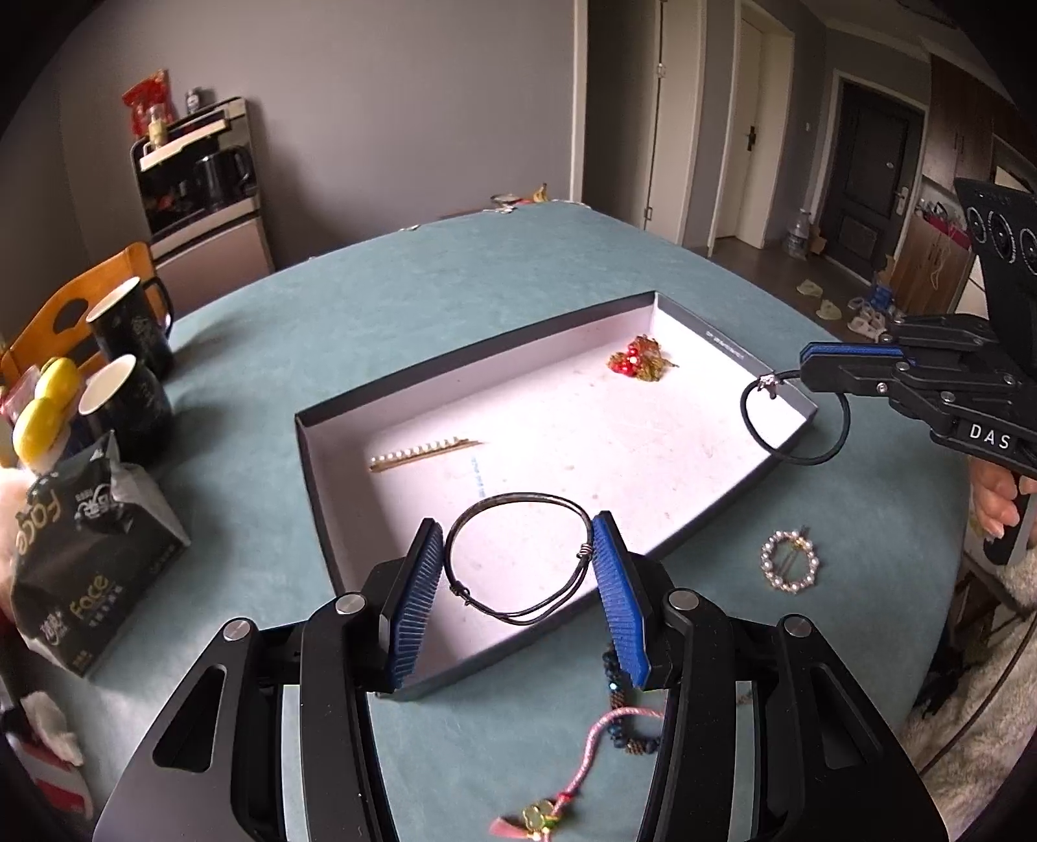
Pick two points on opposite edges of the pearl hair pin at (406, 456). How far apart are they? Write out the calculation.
True size ≈ 6.5 cm
Opposite edges: (369, 467), (469, 438)
Apparent size = √((469 − 369)² + (467 − 438)²) = 104 px
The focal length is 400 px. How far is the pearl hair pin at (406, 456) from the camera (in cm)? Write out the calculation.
Distance = focal length × true size ÷ apparent size = 400 × 6.5 ÷ 104 = 25.0 cm
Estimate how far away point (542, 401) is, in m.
0.27
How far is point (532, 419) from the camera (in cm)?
26.0
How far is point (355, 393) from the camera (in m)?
0.23
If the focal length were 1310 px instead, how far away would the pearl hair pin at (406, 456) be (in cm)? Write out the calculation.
Distance = focal length × true size ÷ apparent size = 1310 × 6.5 ÷ 104 = 81.9 cm
